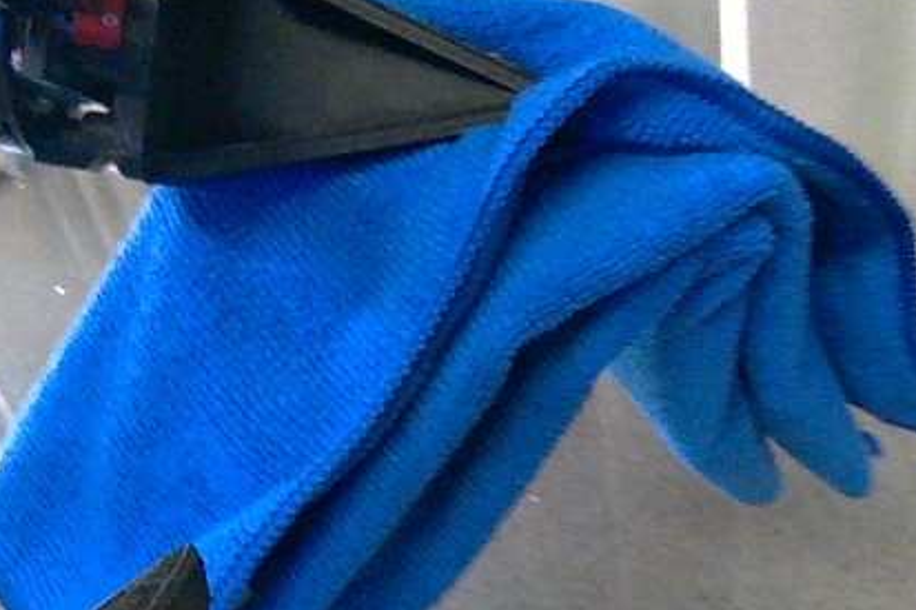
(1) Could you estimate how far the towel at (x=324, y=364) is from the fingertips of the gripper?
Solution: The towel at (x=324, y=364) lies roughly 8.2 cm from the fingertips.
